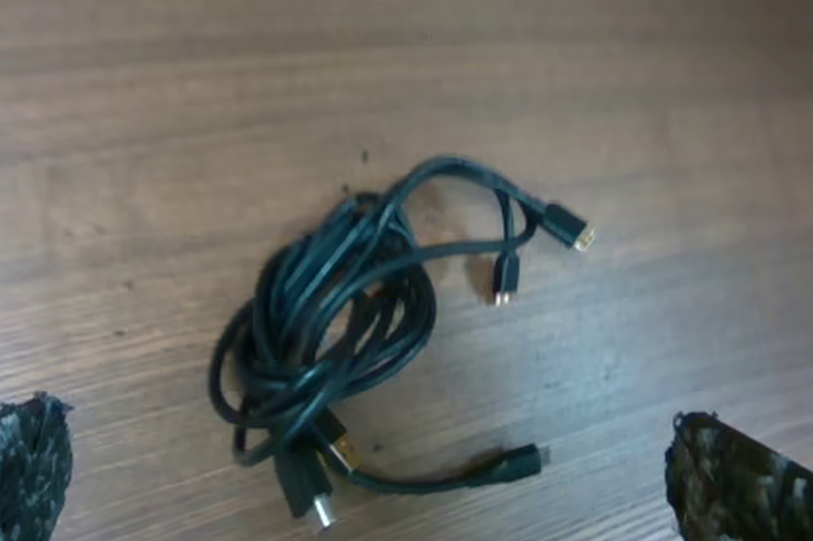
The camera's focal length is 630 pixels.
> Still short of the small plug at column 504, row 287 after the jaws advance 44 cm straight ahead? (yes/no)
no
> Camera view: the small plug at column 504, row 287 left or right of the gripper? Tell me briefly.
The small plug at column 504, row 287? right.
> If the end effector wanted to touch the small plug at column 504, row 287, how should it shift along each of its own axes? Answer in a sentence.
The gripper should go 6.8 cm right, 11.2 cm down and 21.7 cm forward.
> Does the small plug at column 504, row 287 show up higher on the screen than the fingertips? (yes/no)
Yes.
